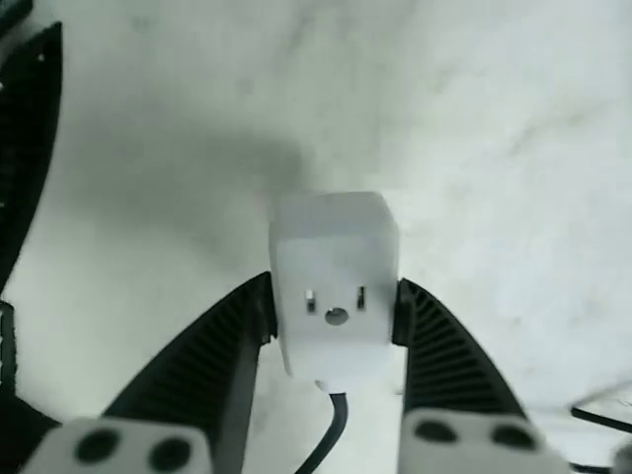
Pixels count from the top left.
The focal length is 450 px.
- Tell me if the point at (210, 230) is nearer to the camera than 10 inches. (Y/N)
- Y.
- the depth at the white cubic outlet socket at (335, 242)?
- 4.4 inches.
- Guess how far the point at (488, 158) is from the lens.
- 5.5 inches.
